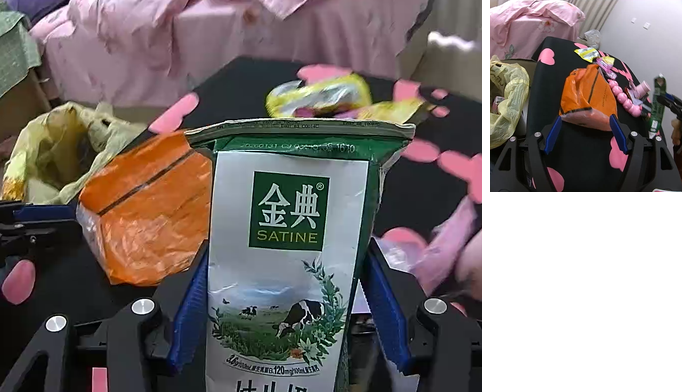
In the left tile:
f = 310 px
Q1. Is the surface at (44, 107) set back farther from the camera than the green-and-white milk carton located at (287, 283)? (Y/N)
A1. Y

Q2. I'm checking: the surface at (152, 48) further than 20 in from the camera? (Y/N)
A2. Y

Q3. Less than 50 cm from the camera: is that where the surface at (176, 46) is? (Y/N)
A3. N

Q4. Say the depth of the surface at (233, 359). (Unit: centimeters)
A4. roughly 9.5 cm

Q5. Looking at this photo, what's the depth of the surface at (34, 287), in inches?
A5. roughly 9.5 in

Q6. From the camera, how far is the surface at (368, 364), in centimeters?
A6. roughly 15.2 cm

